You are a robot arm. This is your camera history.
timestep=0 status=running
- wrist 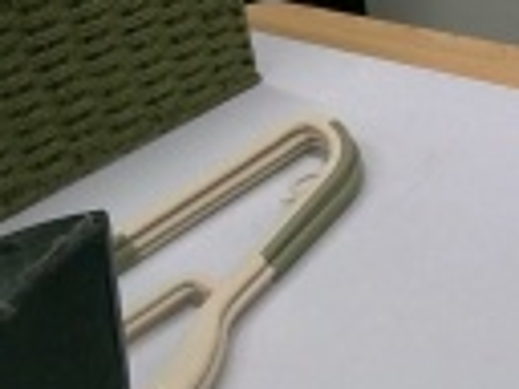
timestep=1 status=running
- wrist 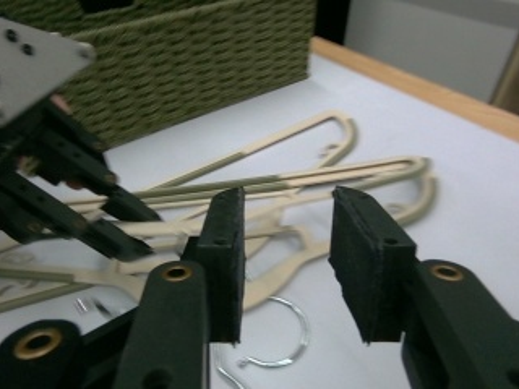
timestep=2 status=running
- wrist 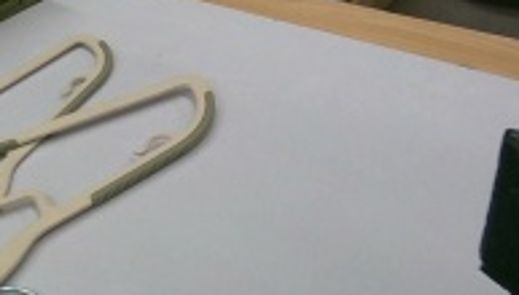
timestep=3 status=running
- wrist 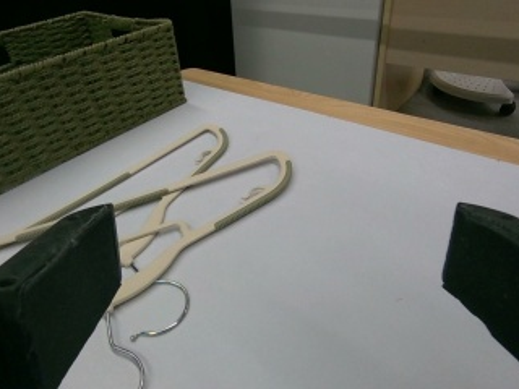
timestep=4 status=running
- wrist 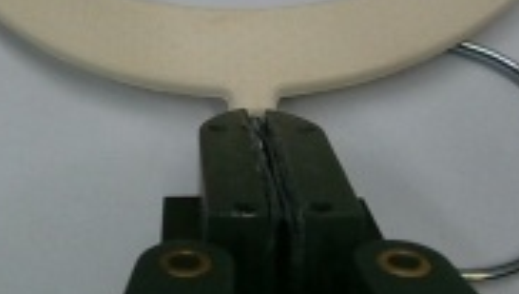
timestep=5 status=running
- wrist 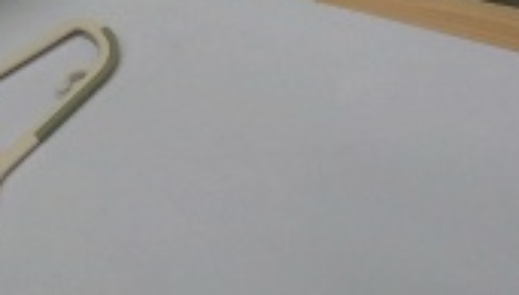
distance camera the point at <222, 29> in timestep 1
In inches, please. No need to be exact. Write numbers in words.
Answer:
Fifteen inches.
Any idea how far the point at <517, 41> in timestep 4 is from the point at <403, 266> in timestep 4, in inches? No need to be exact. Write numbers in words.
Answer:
Three inches.
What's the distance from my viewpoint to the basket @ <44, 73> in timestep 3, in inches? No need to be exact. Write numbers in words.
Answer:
Fifteen inches.
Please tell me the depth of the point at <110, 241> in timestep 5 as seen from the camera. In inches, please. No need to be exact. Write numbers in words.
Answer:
Twelve inches.
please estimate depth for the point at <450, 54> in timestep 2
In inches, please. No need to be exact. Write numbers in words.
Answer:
Nineteen inches.
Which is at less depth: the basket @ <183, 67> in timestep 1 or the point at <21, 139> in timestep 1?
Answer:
The point at <21, 139> in timestep 1.
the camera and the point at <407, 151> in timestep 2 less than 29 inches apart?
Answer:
Yes.
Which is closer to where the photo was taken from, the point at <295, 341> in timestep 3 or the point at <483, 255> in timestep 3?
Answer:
The point at <483, 255> in timestep 3.
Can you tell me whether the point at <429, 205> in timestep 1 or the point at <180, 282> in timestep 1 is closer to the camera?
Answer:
The point at <180, 282> in timestep 1.
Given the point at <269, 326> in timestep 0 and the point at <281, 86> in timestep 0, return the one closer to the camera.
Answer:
The point at <269, 326> in timestep 0.
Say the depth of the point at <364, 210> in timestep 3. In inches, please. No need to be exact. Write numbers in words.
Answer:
Thirteen inches.
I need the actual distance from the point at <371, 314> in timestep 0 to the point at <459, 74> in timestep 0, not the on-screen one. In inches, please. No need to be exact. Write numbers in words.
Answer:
Eleven inches.
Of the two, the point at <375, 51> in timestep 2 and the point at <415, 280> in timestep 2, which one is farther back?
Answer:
The point at <375, 51> in timestep 2.
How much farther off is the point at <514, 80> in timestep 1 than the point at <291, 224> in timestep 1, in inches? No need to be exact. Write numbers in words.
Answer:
Thirty-nine inches.
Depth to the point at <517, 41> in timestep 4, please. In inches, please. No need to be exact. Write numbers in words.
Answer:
Five inches.
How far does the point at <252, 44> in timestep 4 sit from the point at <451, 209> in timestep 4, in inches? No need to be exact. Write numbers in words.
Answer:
Two inches.
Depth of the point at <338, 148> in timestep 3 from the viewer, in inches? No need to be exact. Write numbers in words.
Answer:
Sixteen inches.
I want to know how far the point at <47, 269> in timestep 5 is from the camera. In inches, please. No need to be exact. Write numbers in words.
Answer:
Eleven inches.
